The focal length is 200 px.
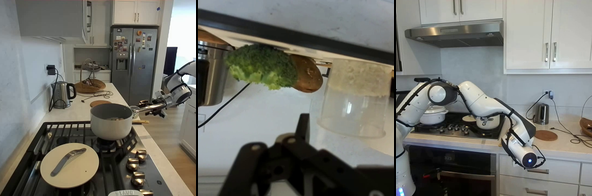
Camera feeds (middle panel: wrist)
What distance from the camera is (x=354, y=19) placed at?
14.8 cm

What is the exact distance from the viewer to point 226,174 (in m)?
0.852

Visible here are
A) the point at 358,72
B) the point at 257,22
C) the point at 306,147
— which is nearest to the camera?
the point at 306,147

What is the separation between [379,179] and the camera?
8.2 centimetres

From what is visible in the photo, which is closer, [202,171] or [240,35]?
[240,35]

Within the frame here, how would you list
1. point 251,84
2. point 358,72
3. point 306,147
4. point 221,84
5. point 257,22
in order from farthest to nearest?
point 251,84
point 221,84
point 358,72
point 257,22
point 306,147

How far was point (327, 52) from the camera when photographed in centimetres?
14.9

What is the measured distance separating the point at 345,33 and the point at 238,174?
11.8cm

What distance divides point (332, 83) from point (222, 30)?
10.0 centimetres

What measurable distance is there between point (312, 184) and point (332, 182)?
0.95 inches

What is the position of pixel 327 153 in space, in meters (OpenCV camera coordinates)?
(0.015, 0.027, 0.095)

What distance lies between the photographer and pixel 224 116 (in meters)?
0.803

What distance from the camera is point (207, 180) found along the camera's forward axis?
0.820m

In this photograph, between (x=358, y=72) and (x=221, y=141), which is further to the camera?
(x=221, y=141)

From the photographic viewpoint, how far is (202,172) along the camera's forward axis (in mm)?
837

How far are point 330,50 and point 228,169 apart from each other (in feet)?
2.724

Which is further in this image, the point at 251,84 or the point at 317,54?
the point at 251,84

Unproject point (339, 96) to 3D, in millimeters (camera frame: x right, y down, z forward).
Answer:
(39, -1, 180)

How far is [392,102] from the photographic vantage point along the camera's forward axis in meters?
0.355

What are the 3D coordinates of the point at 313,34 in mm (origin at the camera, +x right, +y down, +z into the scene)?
(13, -46, 145)

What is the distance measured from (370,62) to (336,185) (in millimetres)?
114

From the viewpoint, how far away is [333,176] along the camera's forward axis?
79 mm

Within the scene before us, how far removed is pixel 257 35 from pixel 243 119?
0.716 metres
